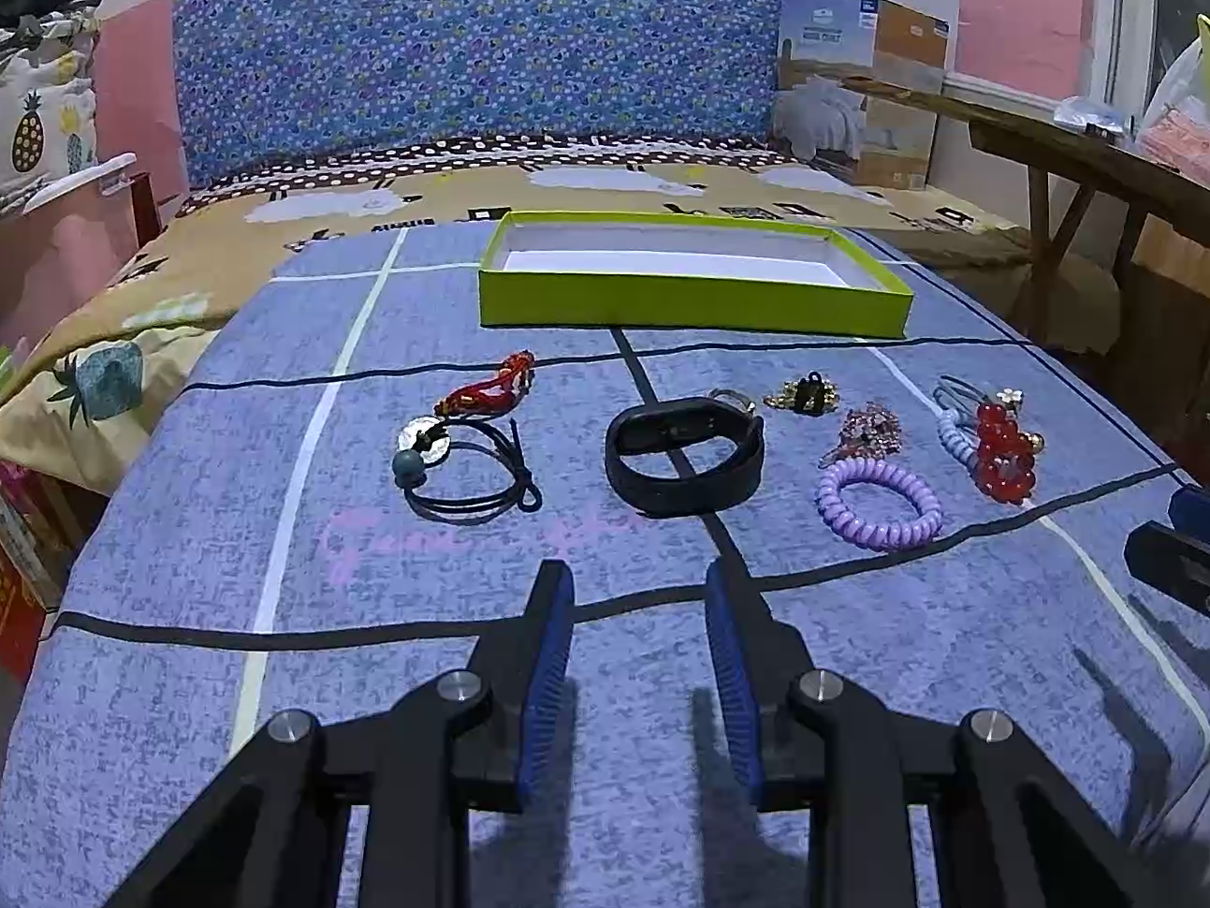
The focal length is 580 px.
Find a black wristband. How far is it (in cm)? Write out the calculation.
Position in the image: (678, 422)
Endpoints: (606, 466), (763, 448)
Size in pixels = √((763 - 606)² + (466 - 448)²) = 158 px
Real size ≈ 6.1 cm
Depth = focal length · real size / size in pixels = 580 · 6.1 / 158 = 22.4 cm
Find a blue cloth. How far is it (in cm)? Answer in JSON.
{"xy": [636, 879], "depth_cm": 10.2}
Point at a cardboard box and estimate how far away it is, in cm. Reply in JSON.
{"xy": [866, 139], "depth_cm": 124.7}
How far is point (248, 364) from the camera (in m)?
0.28
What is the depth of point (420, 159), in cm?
118.4
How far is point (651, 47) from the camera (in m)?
1.33
